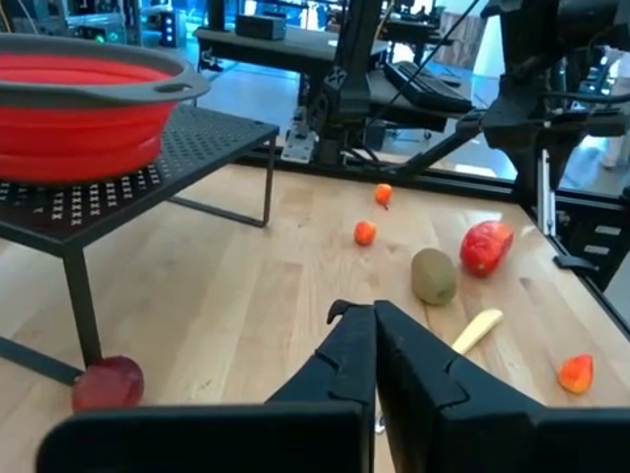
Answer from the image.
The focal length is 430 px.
Operator: Determine whether the kiwi is wider than 0.03 metres. Yes or no?
Robot: Yes.
Operator: How far apart are the fruit at (483, 246) and the kiwi at (435, 277) in real space, point to point in m? A rough figure will do. Answer in a sentence.
Robot: The real-world distance between the fruit and the kiwi is approximately 0.11 metres.
